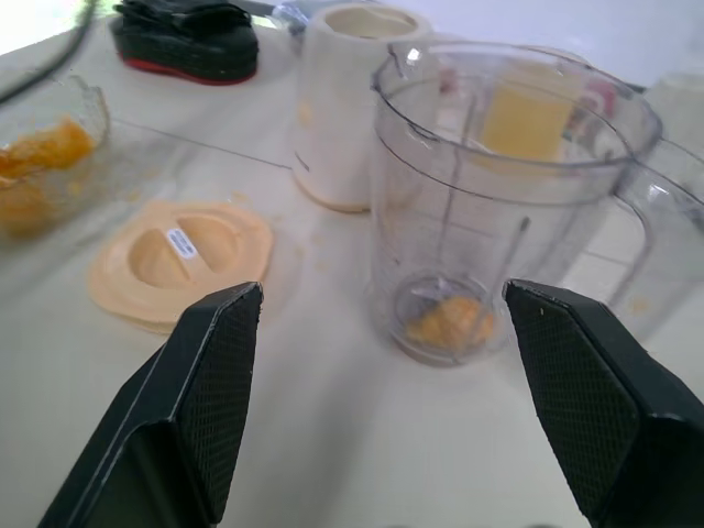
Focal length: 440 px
Prompt: camera to the spot at [543, 416] distance pls
Report lengths in inches. Digits only.
Response: 3.3

Prompt: what depth is the spot at [234, 363] at
Report lengths in inches. Digits only.
Response: 3.1

Prompt: In this photo, does the spot at [613, 416] lie less than 1.1 inches from the point the shot was taken from?
Response: No.

Prompt: What's the camera depth reading for the spot at [549, 415] in inches? Digits only.
Response: 3.2

Prompt: Verify: the spot at [448, 220] has smaller depth from the camera than the spot at [281, 180].
Response: Yes.

Prompt: Distance of the spot at [95, 435] from the lens in inches? Digits only.
Response: 2.2

Prompt: Using depth, how far is the spot at [95, 435] from the spot at [448, 220] in inches? Digits only.
Response: 6.7

